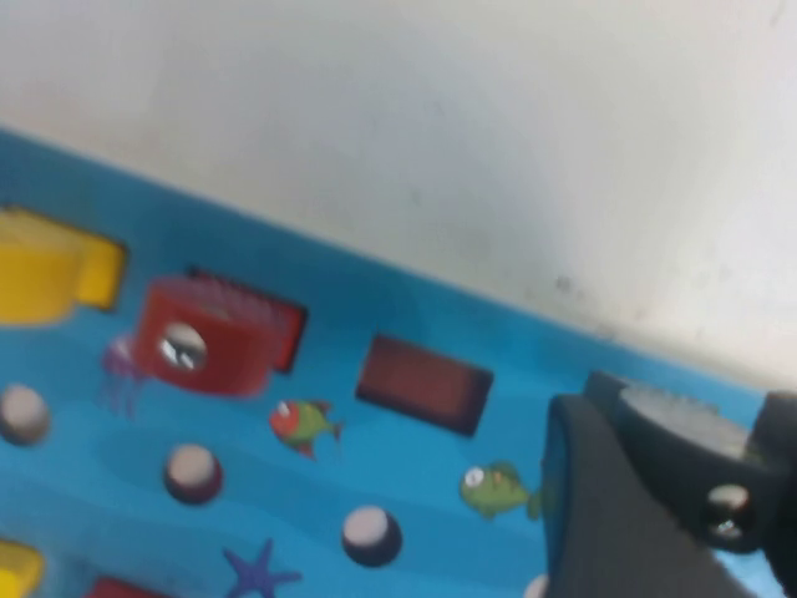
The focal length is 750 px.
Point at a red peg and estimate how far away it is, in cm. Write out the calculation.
Pixel: (201, 338)
Edges: (141, 318), (274, 356)
Size in the image = sqrt((274 - 141)^2 + (356 - 318)^2) = 138 px
Actual size ≈ 2.2 cm
Depth = focal length * actual size / size in the image = 750 * 2.2 / 138 = 12.0 cm
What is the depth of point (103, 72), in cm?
15.2
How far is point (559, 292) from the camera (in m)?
0.15
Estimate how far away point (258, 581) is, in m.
0.16
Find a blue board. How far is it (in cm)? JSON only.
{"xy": [375, 462], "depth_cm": 15.5}
